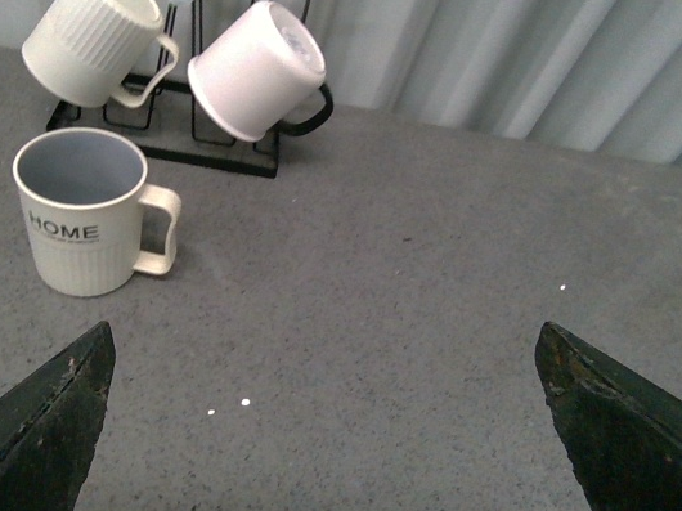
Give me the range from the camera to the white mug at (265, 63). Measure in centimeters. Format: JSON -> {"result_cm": 40.4}
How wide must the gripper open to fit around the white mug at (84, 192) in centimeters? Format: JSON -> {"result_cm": 9.4}
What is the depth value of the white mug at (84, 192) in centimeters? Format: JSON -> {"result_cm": 39.6}
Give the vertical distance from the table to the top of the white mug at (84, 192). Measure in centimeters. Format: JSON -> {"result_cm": 9.4}
